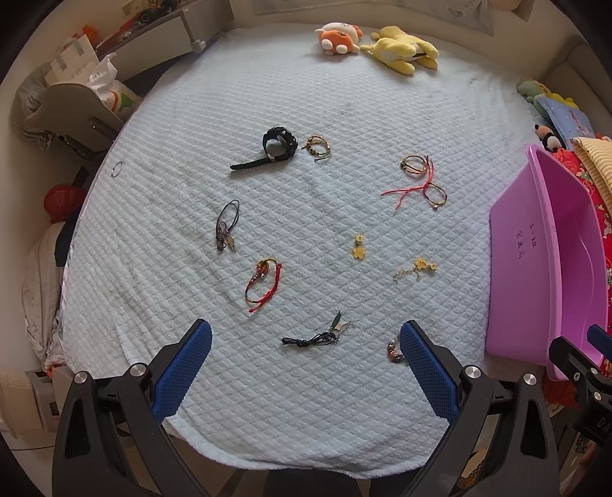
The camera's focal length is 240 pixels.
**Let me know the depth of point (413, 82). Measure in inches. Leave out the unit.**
19.6

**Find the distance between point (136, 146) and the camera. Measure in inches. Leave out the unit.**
19.1

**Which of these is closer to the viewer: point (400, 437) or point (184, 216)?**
point (400, 437)

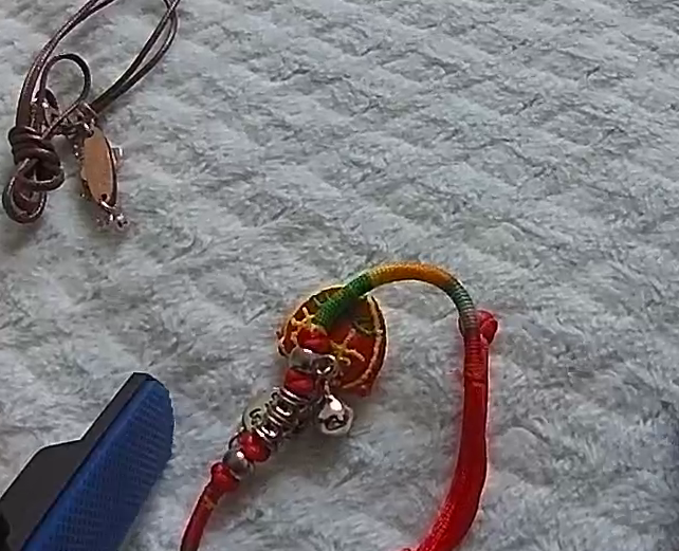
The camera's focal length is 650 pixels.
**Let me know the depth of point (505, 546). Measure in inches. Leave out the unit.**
4.0

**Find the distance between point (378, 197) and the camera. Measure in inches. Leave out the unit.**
5.5

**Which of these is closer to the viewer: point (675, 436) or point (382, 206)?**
point (675, 436)

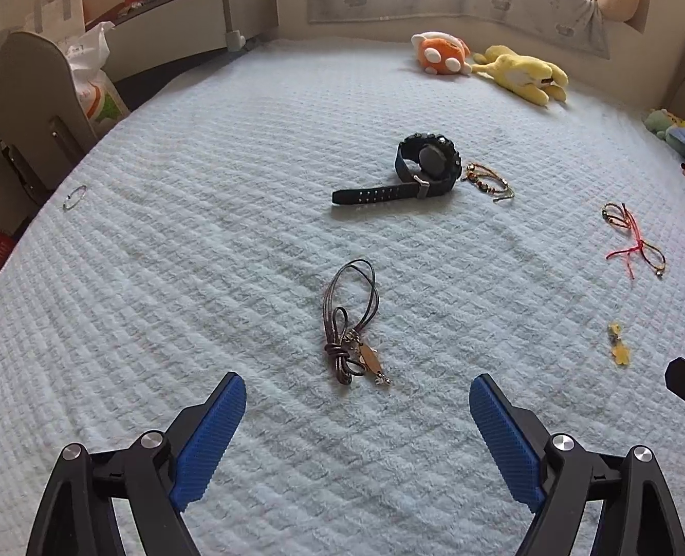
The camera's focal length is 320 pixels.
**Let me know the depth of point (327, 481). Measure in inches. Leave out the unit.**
5.8

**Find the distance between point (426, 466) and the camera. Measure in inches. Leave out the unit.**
5.9

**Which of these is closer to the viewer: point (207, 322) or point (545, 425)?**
point (545, 425)

